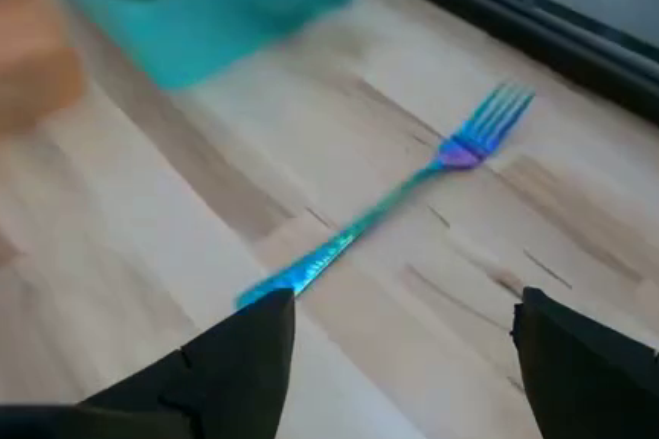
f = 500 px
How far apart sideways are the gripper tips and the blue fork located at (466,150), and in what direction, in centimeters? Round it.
For the blue fork located at (466,150): 5 centimeters to the right.
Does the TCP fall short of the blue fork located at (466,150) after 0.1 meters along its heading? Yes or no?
Yes
